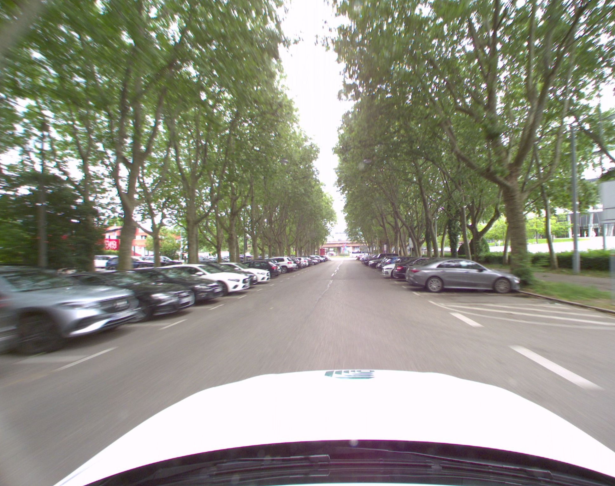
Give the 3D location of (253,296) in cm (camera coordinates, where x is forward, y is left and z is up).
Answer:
(1264, 205, -215)

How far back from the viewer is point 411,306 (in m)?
8.55

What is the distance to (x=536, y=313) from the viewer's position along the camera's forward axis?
283 inches

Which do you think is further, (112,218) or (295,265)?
(112,218)

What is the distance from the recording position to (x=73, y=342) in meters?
6.78

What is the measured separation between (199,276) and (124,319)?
6.70 metres

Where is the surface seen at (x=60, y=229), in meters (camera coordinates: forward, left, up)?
(20.70, 14.71, 0.74)

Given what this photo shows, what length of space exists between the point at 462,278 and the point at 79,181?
28.6 m

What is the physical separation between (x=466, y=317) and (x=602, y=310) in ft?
15.0

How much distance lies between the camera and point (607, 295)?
8.97 m

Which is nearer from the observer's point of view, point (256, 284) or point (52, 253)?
point (256, 284)

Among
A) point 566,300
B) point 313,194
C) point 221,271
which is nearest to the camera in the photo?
point 566,300

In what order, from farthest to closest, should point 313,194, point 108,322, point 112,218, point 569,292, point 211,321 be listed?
point 313,194, point 112,218, point 569,292, point 211,321, point 108,322

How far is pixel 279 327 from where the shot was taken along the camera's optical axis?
6.79 metres

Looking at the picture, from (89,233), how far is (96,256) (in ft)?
5.30

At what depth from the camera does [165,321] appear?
27.6 ft

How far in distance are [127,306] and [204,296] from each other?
4231 mm

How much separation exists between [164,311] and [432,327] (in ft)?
22.5

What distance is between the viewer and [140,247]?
79.9m

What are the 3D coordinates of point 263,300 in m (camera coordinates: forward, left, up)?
(11.27, 1.50, -2.07)

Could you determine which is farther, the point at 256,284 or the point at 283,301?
the point at 256,284

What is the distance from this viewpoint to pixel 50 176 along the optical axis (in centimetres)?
1972

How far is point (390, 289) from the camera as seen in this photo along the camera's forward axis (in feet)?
42.3
